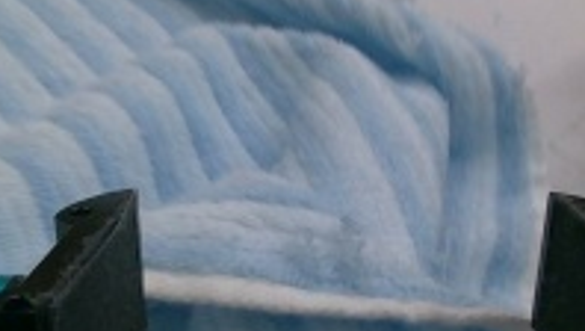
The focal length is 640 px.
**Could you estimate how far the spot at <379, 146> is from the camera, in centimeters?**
19.7 centimeters.

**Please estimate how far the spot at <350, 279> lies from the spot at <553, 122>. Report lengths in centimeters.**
14.4 centimeters.

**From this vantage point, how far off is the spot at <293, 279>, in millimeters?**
158 millimeters.

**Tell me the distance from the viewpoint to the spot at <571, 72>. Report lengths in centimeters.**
29.4 centimeters.

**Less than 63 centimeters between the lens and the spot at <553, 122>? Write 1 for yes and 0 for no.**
1

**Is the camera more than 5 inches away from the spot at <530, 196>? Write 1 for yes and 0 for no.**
1

